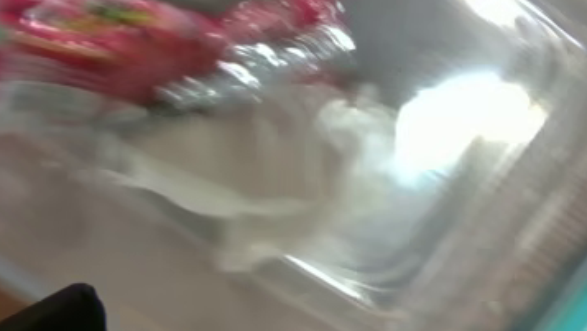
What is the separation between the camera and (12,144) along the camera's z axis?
25.9 centimetres

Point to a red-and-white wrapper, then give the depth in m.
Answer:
[145,32], 0.205 m

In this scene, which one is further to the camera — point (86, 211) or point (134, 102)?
point (86, 211)

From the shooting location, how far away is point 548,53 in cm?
23.6

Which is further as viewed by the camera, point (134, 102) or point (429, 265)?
point (429, 265)

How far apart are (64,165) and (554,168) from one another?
231 millimetres

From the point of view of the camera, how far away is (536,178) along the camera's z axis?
0.247 meters

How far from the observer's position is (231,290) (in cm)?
26.7

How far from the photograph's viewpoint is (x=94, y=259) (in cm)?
26.8

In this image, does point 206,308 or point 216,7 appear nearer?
point 216,7

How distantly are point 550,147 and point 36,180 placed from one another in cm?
24.1

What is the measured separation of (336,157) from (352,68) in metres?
0.045

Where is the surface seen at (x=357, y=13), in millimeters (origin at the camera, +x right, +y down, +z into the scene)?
(29, -69, 238)

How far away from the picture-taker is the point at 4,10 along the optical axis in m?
0.208

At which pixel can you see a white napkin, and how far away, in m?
(277, 158), 0.221 m

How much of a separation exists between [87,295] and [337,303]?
0.596 feet

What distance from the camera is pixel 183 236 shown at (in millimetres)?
263

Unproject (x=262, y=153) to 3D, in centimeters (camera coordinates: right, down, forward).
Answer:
(-1.2, -0.5, 22.1)

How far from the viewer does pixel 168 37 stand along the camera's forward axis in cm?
20.7
